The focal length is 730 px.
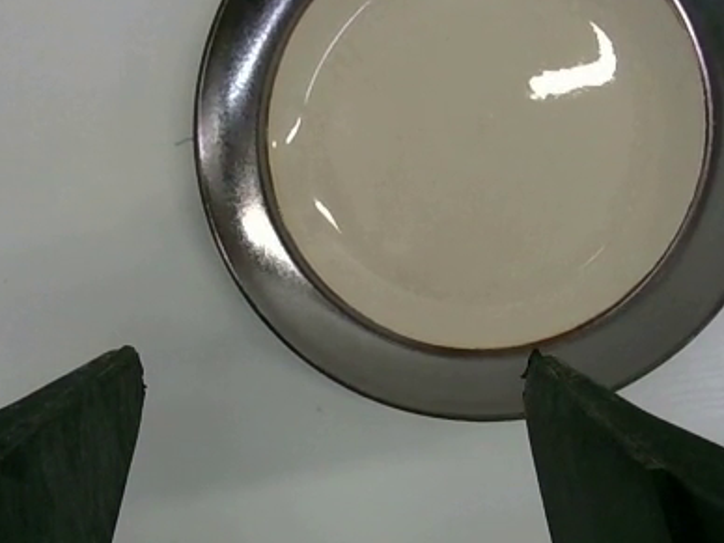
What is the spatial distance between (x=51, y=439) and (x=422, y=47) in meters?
0.24

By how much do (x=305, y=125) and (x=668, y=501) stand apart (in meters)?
0.26

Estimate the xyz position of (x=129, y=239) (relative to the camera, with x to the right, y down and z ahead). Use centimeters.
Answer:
(-10.5, -1.4, 33.2)

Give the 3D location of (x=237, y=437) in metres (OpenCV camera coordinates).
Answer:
(-0.058, 0.078, 0.343)

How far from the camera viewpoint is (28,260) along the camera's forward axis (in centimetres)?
34.0

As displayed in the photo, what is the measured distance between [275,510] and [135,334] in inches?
4.19

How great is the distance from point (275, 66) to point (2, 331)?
184 mm

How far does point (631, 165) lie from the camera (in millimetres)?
298

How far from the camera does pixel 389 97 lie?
1.001ft

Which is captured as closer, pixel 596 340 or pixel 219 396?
pixel 596 340

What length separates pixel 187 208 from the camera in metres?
0.33

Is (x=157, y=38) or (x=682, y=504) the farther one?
(x=157, y=38)

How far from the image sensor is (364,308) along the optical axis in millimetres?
323

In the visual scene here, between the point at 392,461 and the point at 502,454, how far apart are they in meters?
0.05

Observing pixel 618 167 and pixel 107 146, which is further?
pixel 107 146

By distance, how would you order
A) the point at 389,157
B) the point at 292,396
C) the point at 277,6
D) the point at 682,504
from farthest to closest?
1. the point at 292,396
2. the point at 389,157
3. the point at 277,6
4. the point at 682,504

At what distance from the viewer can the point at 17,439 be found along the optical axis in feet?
0.31

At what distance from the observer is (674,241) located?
288mm

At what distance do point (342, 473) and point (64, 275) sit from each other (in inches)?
6.24

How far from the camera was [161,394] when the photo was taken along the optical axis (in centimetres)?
34.4

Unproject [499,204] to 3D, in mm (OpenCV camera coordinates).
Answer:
(58, -28, 308)

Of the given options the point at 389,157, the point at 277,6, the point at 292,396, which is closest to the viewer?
the point at 277,6

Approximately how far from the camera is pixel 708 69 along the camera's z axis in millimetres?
278
